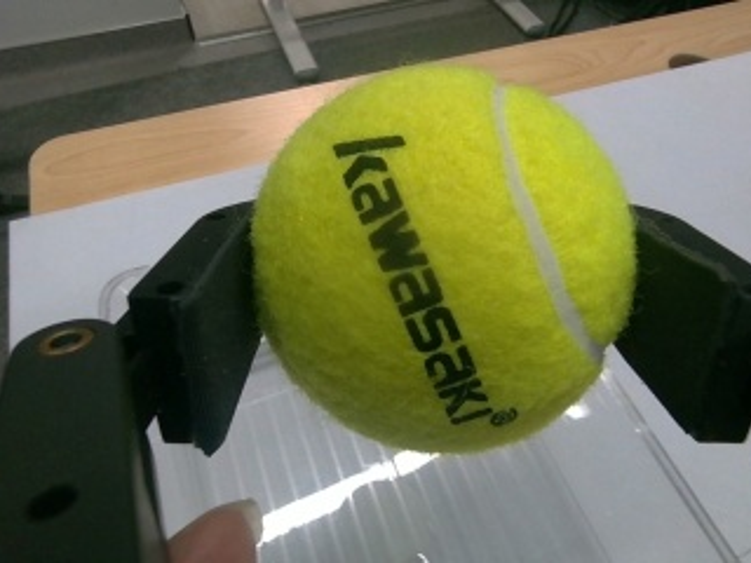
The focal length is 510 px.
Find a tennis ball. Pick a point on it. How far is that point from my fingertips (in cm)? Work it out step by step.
Where the fingertips would meet: at (423, 259), depth ~ 10.8 cm
Tennis ball: at (444, 266), depth ~ 7.5 cm
Ahead = object depth - fingertip depth = 7.5 - 10.8 = -3.3 cm
Right of the fingertips ~ 0.2 cm
Down from the fingertips ~ 0.2 cm
Total distance = sqrt(ahead**2 + right**2 + down**2) = sqrt((-3.3)**2 + 0.2**2 + 0.2**2) = 3.3 cm
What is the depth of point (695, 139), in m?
0.374
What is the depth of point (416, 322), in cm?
7.8
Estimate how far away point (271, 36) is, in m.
1.769
